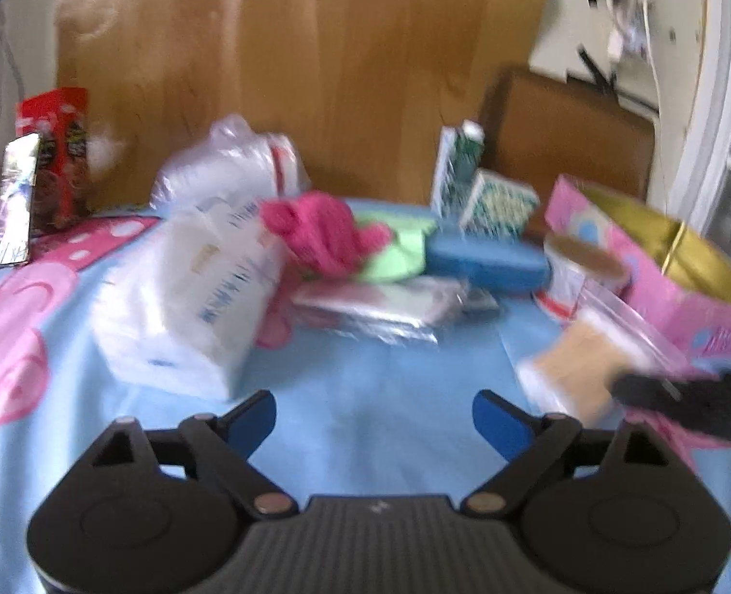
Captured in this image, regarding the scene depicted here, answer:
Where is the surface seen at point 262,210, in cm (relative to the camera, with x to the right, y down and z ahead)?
(-7.2, -6.0, 23.8)

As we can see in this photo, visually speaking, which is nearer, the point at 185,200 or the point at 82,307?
the point at 82,307

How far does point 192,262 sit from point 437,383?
15.4 cm

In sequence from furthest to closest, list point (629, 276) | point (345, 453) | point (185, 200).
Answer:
point (185, 200) > point (629, 276) > point (345, 453)

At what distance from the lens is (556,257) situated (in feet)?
0.86

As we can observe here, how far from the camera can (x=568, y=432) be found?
0.08 metres

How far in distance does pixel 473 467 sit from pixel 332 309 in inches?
5.11

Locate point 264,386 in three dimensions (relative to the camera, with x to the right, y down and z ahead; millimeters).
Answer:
(-57, 49, 192)

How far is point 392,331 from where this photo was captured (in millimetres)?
232

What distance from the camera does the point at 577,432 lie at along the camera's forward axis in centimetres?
7.8

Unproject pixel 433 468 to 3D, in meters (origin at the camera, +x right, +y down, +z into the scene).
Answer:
(0.032, 0.083, 0.158)

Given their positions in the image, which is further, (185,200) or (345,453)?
(185,200)

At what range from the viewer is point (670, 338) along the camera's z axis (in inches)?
9.39

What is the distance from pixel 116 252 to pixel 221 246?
0.20 meters

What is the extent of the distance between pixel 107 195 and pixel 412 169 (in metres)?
0.49

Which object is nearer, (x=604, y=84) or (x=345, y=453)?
(x=345, y=453)

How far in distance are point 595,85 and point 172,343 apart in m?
0.65

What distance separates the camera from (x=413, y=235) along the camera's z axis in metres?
0.26

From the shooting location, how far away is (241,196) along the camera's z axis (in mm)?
246

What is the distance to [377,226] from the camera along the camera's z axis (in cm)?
25.7

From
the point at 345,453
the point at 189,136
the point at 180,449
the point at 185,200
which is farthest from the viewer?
the point at 189,136

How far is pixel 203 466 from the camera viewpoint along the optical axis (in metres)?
0.07

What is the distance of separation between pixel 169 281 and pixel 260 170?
0.27 m
